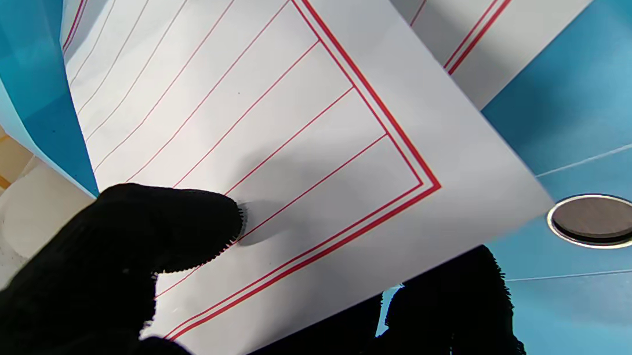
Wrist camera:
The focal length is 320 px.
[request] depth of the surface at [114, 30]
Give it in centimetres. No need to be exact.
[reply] Close to 14 centimetres.
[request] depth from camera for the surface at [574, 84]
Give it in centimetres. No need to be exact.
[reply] Its depth is about 9 centimetres.
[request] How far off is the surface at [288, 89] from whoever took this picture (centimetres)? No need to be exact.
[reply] Approximately 10 centimetres.
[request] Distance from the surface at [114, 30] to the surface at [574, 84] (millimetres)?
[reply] I get 176 millimetres.
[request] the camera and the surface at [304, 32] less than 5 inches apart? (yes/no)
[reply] yes
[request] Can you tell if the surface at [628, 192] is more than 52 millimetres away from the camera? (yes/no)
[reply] yes
